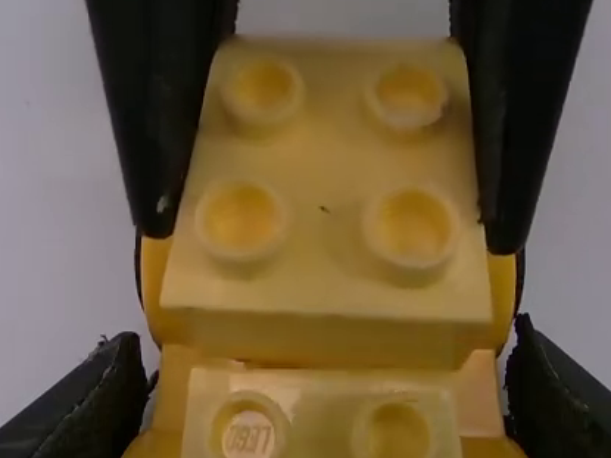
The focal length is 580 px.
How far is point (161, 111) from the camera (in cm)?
6.1
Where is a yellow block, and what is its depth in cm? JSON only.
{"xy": [327, 249], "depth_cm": 6.3}
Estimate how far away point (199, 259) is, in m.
0.064
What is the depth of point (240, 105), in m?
0.069
